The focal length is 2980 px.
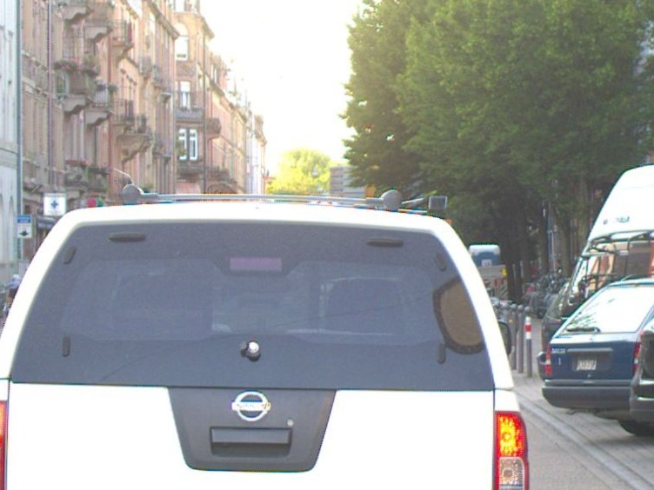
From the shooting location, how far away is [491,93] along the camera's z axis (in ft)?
232

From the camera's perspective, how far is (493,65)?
70.4 metres

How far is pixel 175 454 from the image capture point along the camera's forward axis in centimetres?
878

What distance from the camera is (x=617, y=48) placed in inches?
2666

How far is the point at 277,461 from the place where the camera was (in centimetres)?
884

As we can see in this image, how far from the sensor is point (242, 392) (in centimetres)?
881

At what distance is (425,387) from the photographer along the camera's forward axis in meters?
8.79

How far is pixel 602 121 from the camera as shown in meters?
69.2

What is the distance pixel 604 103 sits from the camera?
2749 inches
